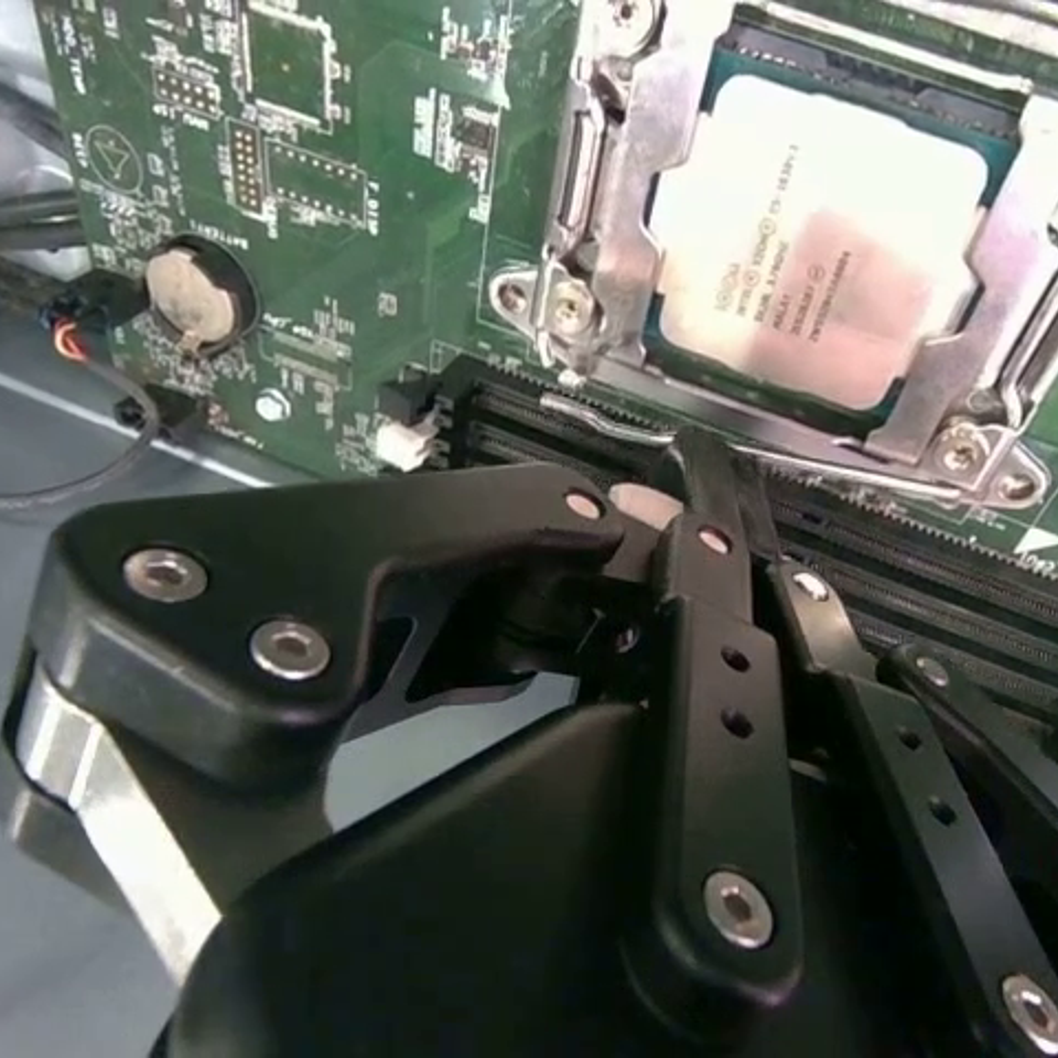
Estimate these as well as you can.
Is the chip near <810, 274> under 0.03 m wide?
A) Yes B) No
B

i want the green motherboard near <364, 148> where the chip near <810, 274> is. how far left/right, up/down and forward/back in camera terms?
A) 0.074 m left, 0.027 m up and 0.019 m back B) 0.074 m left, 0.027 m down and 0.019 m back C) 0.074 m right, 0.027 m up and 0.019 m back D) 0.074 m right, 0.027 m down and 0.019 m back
D

